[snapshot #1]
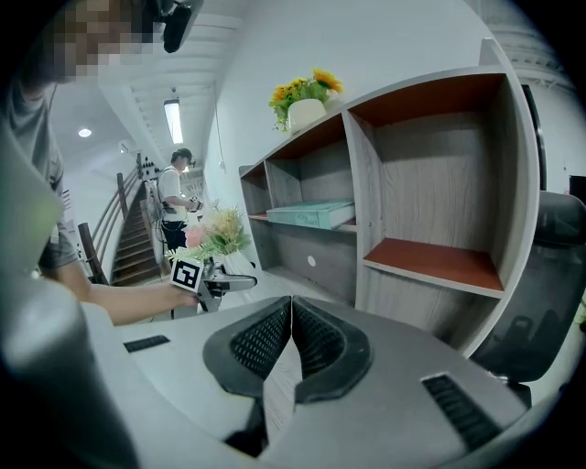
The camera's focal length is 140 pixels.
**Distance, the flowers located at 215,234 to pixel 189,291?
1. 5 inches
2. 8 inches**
1. 5 inches

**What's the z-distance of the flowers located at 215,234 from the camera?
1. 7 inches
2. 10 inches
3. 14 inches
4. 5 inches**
2. 10 inches

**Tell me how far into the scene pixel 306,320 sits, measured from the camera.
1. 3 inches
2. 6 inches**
1. 3 inches

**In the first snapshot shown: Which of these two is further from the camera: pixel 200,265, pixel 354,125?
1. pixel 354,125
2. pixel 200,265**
2. pixel 200,265

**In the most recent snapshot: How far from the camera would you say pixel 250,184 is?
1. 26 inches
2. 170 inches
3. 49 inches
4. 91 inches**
1. 26 inches

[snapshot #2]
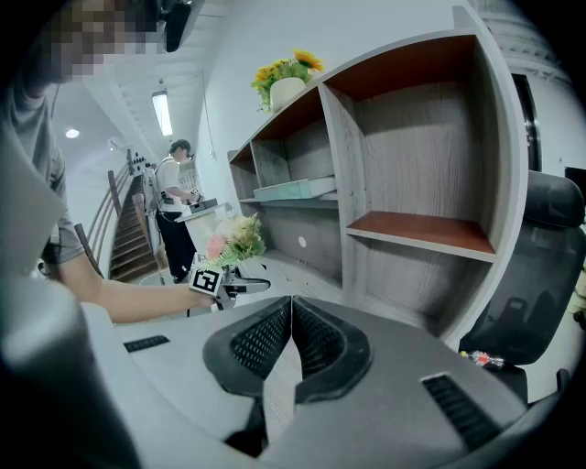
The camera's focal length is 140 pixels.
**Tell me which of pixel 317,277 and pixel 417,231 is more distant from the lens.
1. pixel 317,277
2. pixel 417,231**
1. pixel 317,277

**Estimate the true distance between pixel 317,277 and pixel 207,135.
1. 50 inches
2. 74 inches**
2. 74 inches

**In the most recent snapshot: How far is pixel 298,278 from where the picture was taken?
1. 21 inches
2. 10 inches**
1. 21 inches

